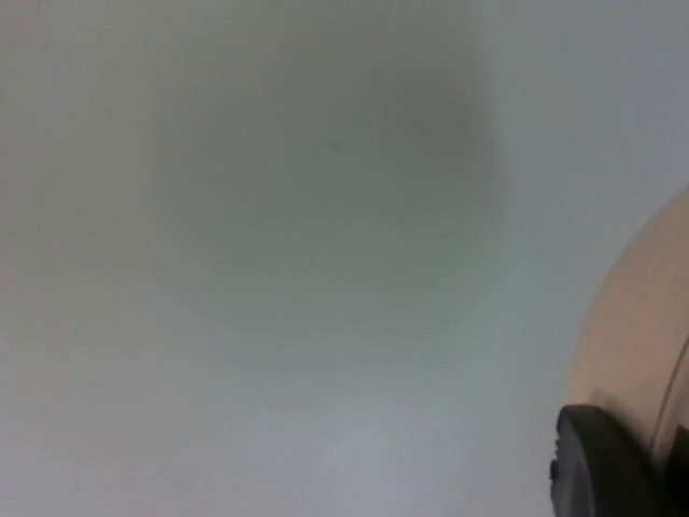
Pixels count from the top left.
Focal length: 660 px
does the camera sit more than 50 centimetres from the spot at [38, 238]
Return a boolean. False
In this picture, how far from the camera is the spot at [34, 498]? Approx. 24.0 centimetres.
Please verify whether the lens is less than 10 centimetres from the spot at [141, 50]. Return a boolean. False
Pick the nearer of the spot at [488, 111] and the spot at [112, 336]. The spot at [112, 336].
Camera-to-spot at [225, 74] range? Approx. 25.3 centimetres.
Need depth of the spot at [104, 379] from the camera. Approx. 24.5 centimetres.
